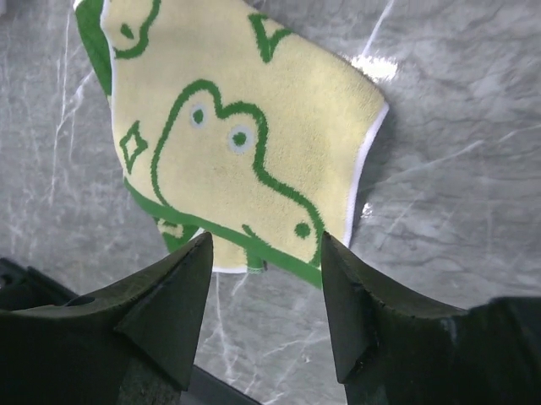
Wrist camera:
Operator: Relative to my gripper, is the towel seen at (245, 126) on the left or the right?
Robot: Left
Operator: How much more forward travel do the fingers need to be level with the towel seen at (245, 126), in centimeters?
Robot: 11.1 cm
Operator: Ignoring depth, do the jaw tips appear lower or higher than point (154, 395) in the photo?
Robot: Higher
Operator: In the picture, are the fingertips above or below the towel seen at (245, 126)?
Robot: Below
